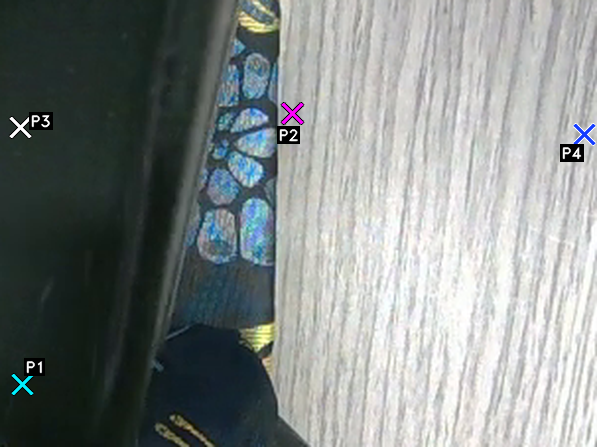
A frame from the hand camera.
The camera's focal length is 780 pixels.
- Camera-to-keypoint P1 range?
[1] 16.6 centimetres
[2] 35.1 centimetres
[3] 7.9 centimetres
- 3
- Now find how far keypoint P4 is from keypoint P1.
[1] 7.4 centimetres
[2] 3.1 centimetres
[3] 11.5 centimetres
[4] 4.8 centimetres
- 3
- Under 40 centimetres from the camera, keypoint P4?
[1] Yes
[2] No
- 1
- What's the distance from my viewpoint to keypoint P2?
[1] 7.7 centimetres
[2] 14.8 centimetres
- 2
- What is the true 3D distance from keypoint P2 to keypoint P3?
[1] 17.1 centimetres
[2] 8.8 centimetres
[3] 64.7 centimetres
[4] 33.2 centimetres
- 2
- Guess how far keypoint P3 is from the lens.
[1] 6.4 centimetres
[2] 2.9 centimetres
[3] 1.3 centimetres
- 1
